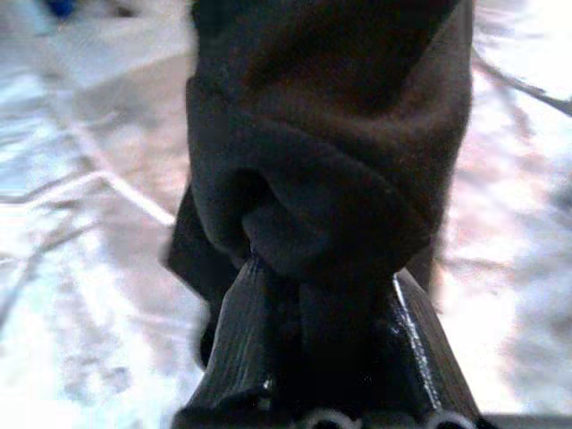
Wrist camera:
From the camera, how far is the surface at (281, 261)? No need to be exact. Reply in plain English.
The depth is 0.06 metres.

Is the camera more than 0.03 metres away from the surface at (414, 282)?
Yes

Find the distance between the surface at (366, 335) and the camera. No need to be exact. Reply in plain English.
Close to 0.06 metres.

